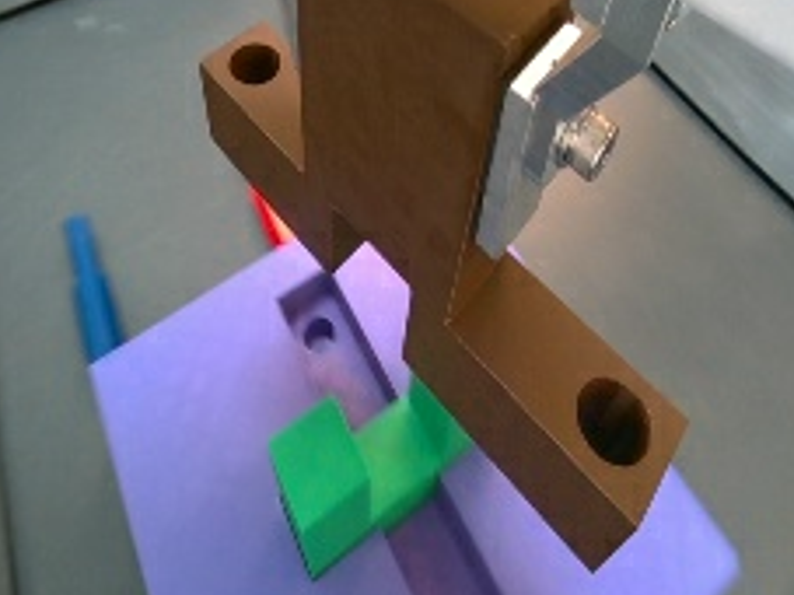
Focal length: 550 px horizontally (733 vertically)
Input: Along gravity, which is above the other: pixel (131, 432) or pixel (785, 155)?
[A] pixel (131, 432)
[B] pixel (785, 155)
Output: [A] pixel (131, 432)
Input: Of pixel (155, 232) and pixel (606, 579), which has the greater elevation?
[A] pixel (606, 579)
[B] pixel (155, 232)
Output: [A] pixel (606, 579)
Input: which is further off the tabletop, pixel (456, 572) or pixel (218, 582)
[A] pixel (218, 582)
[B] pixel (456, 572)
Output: [A] pixel (218, 582)
